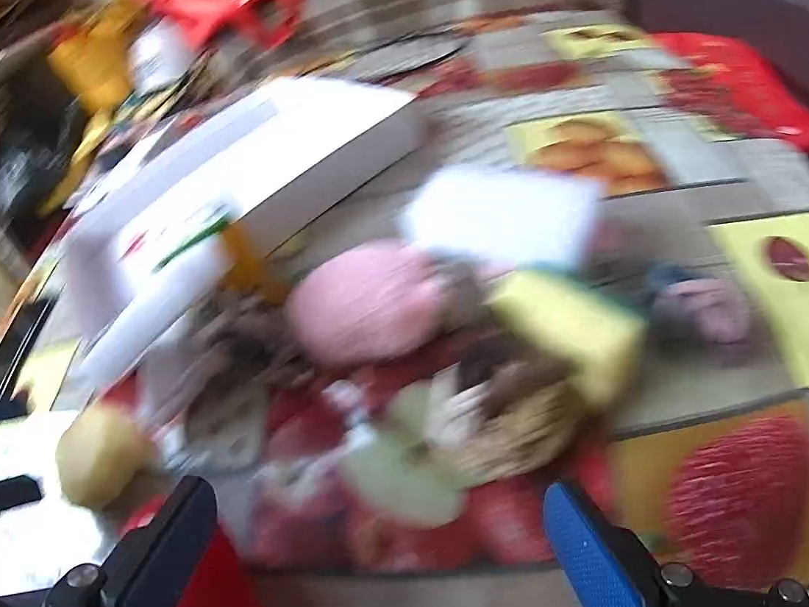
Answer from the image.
If the robot picked up the pink puff @ (374, 301), would it need to carry it left or right to reach the yellow sponge @ (562, 318)? Answer: right
Fingers open to 10cm. Is the pink puff @ (374, 301) too wide for them? Answer: no
